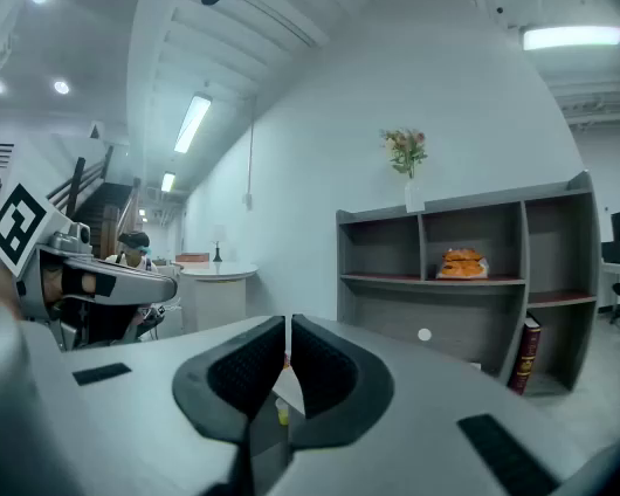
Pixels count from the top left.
The camera's distance to the point at [155, 174] comes out to 10.0ft.
The camera is separated from the point at [174, 129] by 6.4ft.
The range from the camera to the point at [453, 183] is 1.8ft.
Between the point at [399, 234] and the point at [231, 98], the one more in the foreground is the point at [399, 234].
